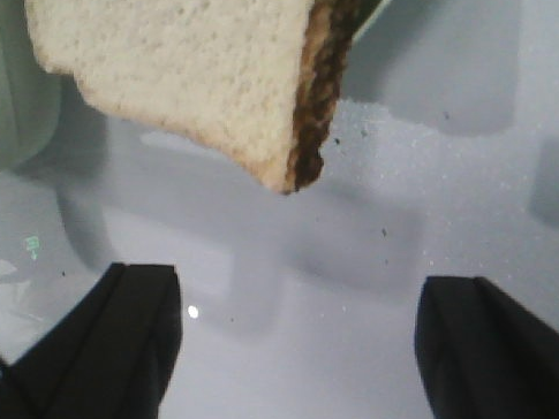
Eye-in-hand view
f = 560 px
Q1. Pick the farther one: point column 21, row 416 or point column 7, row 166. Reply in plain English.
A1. Point column 7, row 166 is deeper.

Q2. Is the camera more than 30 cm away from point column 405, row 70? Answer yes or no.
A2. no

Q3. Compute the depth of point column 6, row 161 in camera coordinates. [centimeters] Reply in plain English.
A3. 23.4 cm.

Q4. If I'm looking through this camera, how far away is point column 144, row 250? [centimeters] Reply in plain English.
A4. Estimated at 27.5 cm.

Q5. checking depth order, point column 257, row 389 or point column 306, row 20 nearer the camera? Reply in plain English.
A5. It looks like point column 306, row 20 is nearer.

